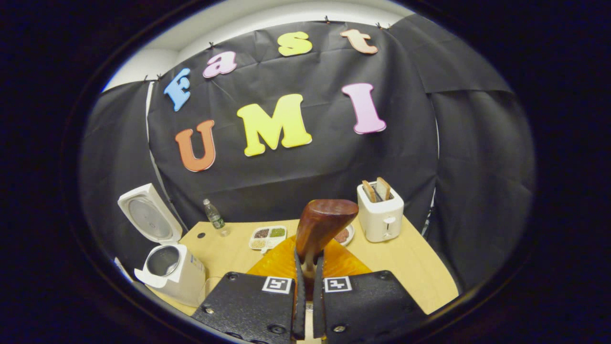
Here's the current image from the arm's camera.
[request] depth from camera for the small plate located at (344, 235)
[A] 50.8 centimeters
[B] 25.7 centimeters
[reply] [A] 50.8 centimeters
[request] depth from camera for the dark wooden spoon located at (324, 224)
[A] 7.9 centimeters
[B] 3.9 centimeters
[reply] [A] 7.9 centimeters
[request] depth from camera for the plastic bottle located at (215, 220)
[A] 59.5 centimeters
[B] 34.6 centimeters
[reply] [A] 59.5 centimeters
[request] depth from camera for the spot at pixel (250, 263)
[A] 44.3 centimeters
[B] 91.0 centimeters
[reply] [A] 44.3 centimeters
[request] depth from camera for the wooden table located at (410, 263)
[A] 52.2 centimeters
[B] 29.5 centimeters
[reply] [B] 29.5 centimeters
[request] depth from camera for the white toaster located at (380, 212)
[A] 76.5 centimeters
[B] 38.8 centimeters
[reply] [B] 38.8 centimeters
